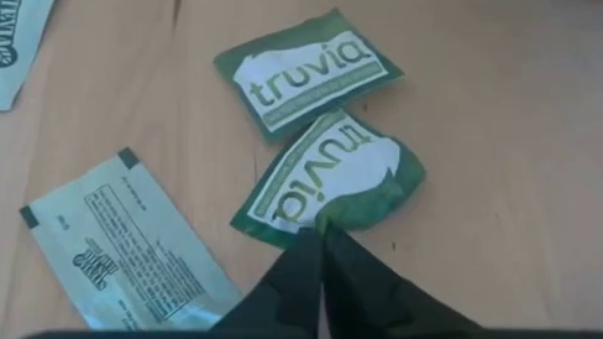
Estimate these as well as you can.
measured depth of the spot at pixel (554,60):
0.13m
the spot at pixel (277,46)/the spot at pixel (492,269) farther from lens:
the spot at pixel (277,46)
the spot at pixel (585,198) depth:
0.11m
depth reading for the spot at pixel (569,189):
0.11m
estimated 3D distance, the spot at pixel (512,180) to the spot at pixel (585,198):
0.02m
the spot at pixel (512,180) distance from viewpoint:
0.11m
